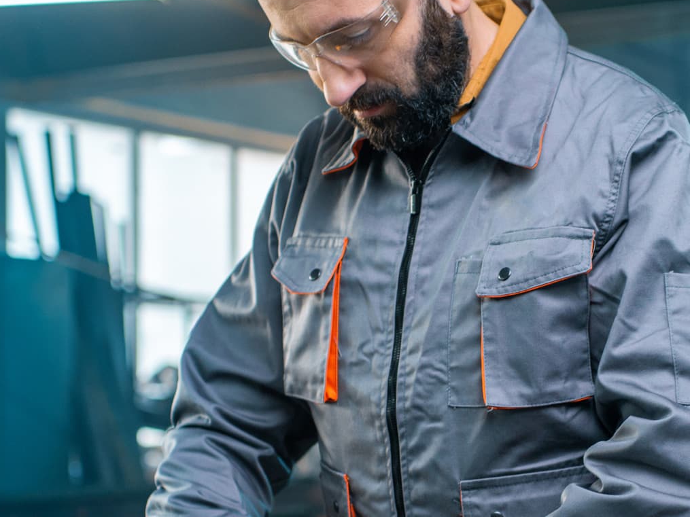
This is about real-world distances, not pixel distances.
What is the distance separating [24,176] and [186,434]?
2.82m

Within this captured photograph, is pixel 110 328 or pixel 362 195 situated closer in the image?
pixel 362 195

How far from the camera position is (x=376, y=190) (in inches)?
54.9

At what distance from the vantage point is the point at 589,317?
123cm

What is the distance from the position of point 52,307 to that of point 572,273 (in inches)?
108

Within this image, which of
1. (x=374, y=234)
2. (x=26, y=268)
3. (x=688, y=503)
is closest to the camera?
(x=688, y=503)

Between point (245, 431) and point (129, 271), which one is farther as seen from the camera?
point (129, 271)

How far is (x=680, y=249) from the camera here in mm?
1190

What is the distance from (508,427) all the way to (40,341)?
2695 mm

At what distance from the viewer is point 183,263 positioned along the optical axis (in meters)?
7.03

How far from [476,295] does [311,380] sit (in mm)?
217

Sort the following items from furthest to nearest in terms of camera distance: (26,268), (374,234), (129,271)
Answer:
1. (129,271)
2. (26,268)
3. (374,234)

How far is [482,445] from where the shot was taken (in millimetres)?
1227

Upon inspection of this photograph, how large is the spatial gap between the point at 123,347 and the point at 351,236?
105 inches

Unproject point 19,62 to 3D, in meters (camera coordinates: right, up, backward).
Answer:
(-0.93, 0.56, -4.25)

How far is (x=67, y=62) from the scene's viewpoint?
13.9ft

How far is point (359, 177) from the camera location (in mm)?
1424

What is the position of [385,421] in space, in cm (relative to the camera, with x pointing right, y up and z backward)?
(4, -15, -128)

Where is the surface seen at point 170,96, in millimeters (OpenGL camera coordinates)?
(-749, 699, -6332)

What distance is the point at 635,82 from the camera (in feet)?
4.43

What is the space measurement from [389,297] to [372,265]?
0.04 m

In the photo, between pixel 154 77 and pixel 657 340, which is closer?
pixel 657 340

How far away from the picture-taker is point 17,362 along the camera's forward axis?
146 inches
